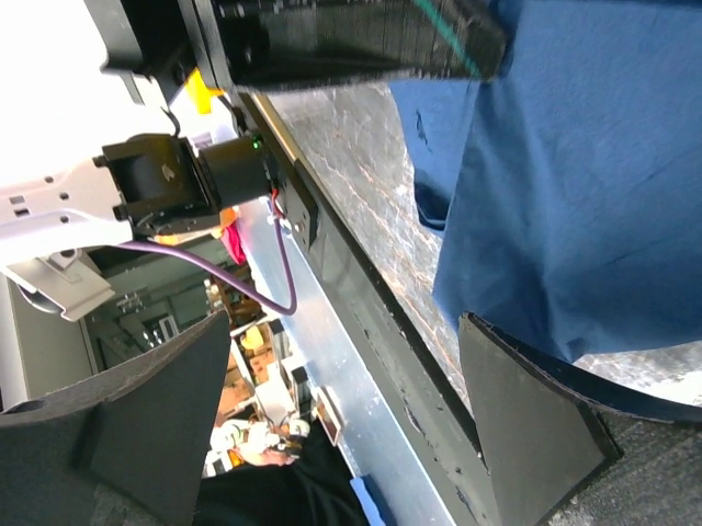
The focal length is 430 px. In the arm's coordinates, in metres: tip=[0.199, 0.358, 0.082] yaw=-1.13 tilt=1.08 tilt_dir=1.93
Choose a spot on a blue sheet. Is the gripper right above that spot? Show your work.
Blue sheet: at (572, 224)
Spot straight below the gripper: (455, 274)
Offset right in the picture ≈ 0.025 m
Offset up in the picture ≈ 0.037 m
Picture right, in the arm's axes = (cos(yaw), sin(yaw)) = (cos(-1.13), sin(-1.13)) = (0.427, -0.904)
Picture up, in the arm's axes = (-sin(yaw), cos(yaw)) = (0.904, 0.427)
Move = offset right * picture right + offset up * picture up = 0.025 * (0.427, -0.904) + 0.037 * (0.904, 0.427) = (0.044, -0.007) m
Goal = tip + move = (0.199, 0.358) + (0.044, -0.007) = (0.243, 0.351) m
Length of the move = sqrt(0.044^2 + (-0.007)^2) = 0.045 m
Lined up (within 0.02 m)? 0.045 >= 0.02, so no
